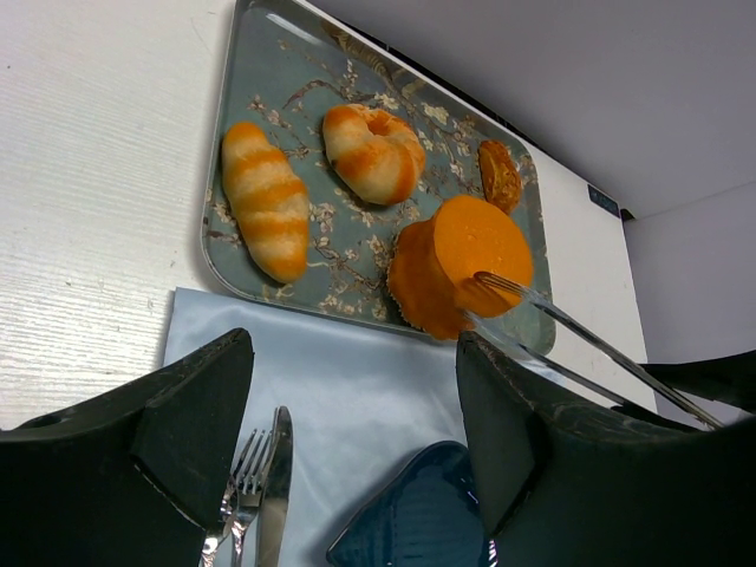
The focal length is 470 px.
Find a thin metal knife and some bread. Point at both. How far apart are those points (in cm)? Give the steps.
Thin metal knife: at (274, 507), depth ≈ 32.5 cm
Bread: at (373, 150), depth ≈ 41.4 cm
Gap across the image ≈ 28.6 cm
Depth gap = 41.4 - 32.5 = 8.9 cm
Straight-line distance = √(gap across the image² + depth gap²) = √(28.6² + 8.9²) = 30.0 cm
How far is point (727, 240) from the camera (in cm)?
76.8
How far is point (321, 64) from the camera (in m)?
0.465
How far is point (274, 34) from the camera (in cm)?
43.6
